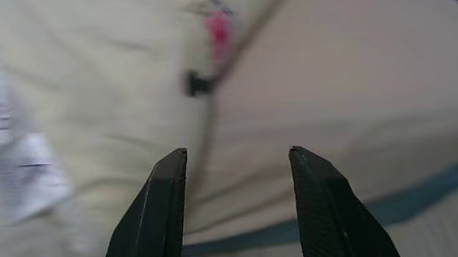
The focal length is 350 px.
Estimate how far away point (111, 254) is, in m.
0.071
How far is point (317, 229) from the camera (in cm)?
8.6
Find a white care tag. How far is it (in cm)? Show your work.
Pixel: (32, 181)
Endpoints: (11, 147), (43, 210)
Span in pixels = √((43 - 11)² + (210 - 147)²) = 71 px
Real span ≈ 3.7 cm
Distance = focal length × real span / span in pixels = 350 × 3.7 / 71 = 18.2 cm
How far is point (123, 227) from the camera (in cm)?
7.7
